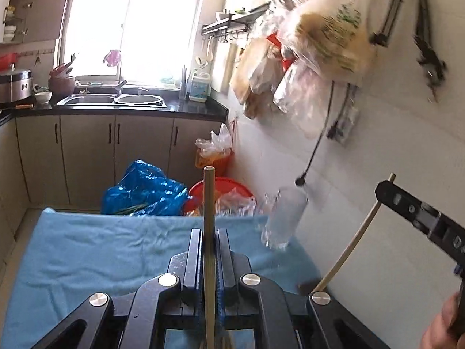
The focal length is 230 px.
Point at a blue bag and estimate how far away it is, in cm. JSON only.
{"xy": [145, 192], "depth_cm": 87.8}
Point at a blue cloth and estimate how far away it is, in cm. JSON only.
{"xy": [76, 256], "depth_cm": 40.5}
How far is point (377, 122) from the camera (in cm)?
46.8
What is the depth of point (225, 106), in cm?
146.9
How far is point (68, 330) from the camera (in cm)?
4.6
